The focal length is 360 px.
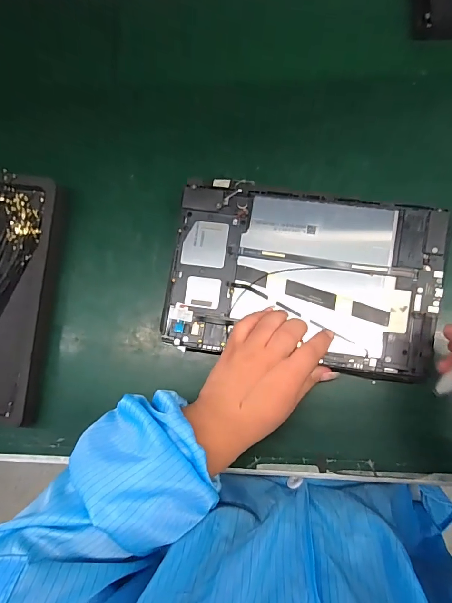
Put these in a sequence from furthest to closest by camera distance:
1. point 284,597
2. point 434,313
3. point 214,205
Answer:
point 214,205 → point 434,313 → point 284,597

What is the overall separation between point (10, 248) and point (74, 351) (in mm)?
120

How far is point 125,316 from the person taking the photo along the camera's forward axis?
37.9cm

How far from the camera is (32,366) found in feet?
1.197

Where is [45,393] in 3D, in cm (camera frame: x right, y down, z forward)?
(-18.7, 10.2, 37.9)

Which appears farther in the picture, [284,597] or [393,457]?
[393,457]

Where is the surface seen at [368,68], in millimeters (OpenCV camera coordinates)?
(144, -221, 390)

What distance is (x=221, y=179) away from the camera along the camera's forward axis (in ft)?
1.208

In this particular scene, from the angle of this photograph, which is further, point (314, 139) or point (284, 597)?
point (314, 139)

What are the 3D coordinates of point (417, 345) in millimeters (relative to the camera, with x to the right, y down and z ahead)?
(170, 41, 297)

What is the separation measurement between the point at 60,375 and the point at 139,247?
15.8 centimetres

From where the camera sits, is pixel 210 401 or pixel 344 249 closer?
pixel 210 401

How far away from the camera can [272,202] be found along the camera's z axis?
0.349 m

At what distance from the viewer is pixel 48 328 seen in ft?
1.265

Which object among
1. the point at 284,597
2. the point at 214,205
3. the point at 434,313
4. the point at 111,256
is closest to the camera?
the point at 284,597

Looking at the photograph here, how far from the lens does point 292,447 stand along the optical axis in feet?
1.055

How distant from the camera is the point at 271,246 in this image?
1.114ft

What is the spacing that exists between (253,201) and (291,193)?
0.036m

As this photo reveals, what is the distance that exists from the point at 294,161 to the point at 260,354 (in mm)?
208

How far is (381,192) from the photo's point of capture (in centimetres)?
35.8

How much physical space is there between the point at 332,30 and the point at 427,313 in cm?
30.4

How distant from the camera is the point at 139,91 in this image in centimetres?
42.4

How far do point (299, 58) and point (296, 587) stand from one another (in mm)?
477
